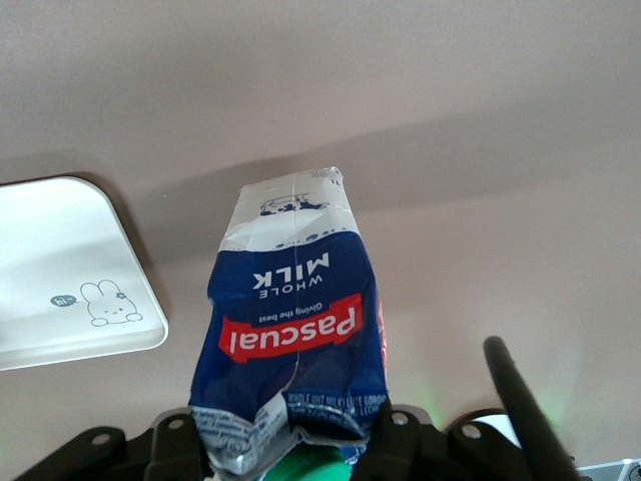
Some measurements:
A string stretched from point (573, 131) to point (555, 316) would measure 24.5 centimetres.
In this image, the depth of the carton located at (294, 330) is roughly 13.5 centimetres.
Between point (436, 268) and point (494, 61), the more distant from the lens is point (436, 268).
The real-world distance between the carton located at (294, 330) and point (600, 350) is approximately 57.0 centimetres.
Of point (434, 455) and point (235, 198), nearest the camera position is point (434, 455).
